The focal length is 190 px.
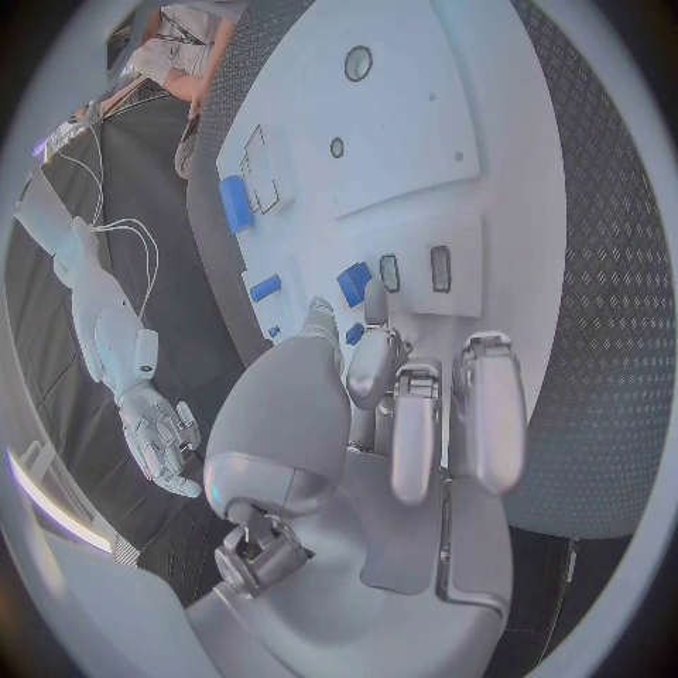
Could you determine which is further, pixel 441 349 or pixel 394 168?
pixel 441 349

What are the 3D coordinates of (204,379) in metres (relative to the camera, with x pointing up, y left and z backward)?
(-0.179, 0.788, -0.925)

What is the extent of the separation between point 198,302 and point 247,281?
2.806 ft

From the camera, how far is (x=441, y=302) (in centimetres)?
11.5

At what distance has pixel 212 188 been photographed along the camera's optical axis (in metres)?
0.280

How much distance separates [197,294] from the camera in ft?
2.791

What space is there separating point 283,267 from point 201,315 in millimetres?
976

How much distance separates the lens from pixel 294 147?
13.6cm

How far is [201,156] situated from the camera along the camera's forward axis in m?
0.263

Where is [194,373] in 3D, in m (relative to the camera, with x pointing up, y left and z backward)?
(-0.149, 0.824, -0.880)

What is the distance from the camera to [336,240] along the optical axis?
0.153 metres

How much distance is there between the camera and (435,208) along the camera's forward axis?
97 mm

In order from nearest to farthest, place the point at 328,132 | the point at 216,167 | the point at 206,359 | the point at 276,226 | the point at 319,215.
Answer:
the point at 328,132
the point at 319,215
the point at 276,226
the point at 216,167
the point at 206,359

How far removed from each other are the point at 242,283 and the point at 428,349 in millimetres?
341

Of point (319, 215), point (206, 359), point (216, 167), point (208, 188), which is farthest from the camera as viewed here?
point (206, 359)

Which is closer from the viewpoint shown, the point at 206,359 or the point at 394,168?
the point at 394,168

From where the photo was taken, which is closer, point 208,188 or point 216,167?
point 216,167

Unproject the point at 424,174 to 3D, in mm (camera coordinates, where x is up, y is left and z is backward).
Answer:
(75, -46, -87)

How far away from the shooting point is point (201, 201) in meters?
0.336

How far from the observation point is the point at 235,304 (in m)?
0.414

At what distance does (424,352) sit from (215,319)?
3.563 feet

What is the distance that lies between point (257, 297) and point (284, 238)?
0.060 meters

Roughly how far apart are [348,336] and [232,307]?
1.260 ft
